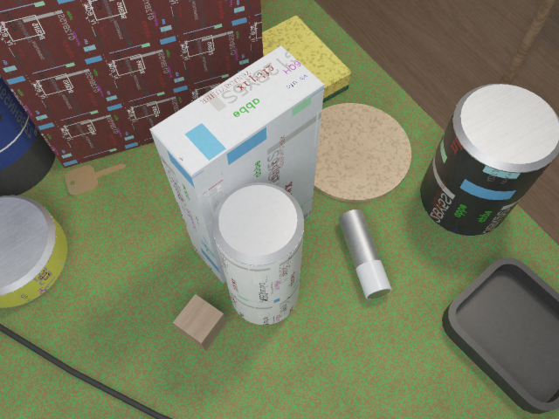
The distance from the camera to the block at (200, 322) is 39.3 cm.
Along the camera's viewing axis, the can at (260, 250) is 30.2 cm out.
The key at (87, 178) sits 47.5 cm from the camera.
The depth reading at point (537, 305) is 42.2 cm.
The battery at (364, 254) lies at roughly 42.3 cm from the camera.
